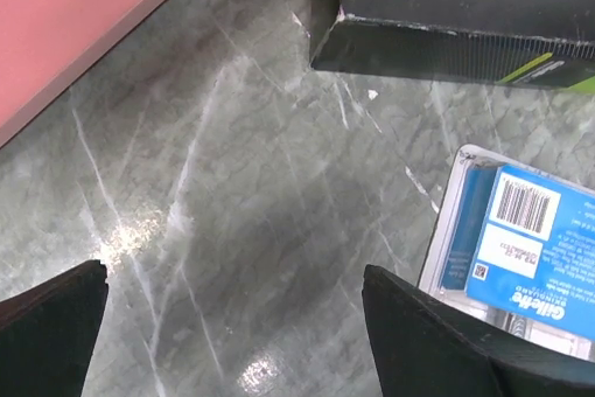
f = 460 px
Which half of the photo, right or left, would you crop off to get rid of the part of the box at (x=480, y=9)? right
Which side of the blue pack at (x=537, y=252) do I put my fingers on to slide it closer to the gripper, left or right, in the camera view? right
